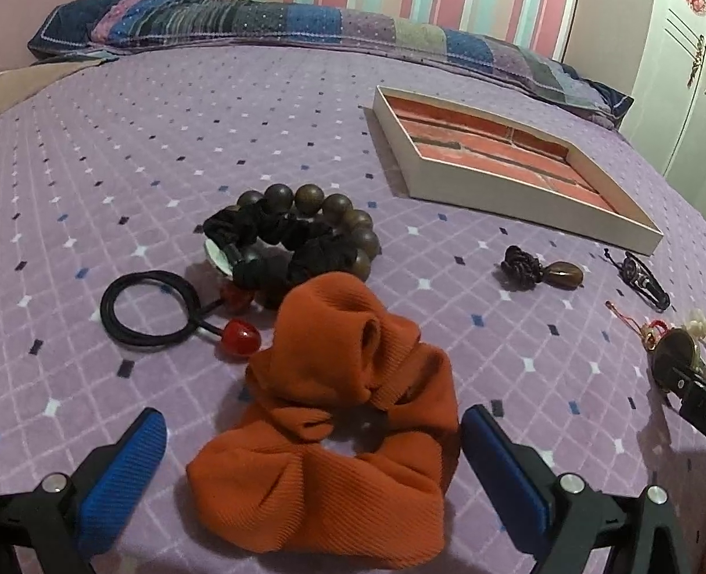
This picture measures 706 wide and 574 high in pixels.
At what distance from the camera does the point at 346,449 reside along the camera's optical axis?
122 millimetres

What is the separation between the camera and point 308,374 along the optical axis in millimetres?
93

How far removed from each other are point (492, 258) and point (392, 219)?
74 mm

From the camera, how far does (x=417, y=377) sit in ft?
0.369

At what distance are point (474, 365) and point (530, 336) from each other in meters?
0.048

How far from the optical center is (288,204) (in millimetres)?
218

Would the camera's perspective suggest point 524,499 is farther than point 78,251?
No

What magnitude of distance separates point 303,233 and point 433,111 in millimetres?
368

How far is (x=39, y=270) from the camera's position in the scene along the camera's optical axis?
14.7 cm

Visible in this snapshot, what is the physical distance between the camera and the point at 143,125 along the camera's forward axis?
0.322m

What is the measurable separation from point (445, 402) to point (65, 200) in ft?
0.919

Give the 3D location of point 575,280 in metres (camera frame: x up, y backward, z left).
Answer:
(0.006, -0.222, -0.161)

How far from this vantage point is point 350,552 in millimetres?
66

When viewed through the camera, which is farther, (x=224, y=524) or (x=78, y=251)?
(x=78, y=251)

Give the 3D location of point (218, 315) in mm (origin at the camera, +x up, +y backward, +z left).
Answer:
(-13, -155, 61)

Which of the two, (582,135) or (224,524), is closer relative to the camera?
(224,524)

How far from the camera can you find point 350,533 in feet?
0.221

